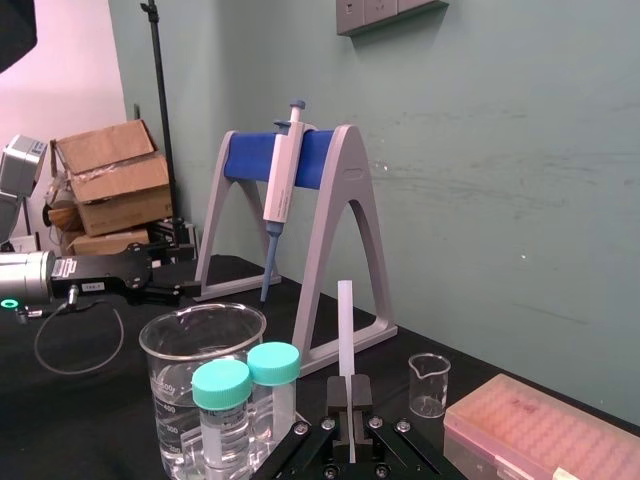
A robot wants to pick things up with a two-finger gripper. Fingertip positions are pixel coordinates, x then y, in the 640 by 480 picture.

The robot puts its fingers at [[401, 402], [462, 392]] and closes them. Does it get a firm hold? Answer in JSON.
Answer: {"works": true}

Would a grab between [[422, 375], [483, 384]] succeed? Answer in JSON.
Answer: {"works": false, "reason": "finger_hits_object"}

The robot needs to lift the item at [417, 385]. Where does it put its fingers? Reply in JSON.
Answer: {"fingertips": [[396, 385], [459, 395]]}

